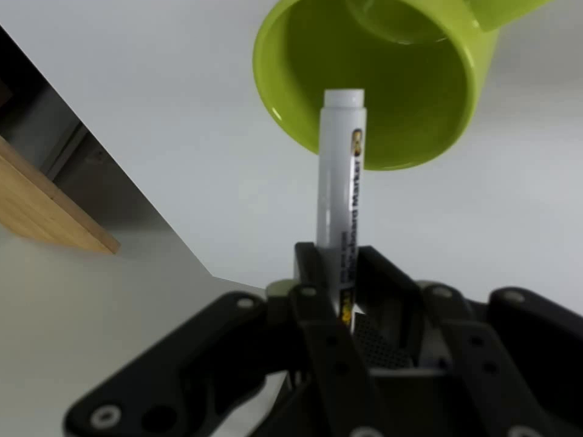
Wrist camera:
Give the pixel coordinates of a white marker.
[340, 158]
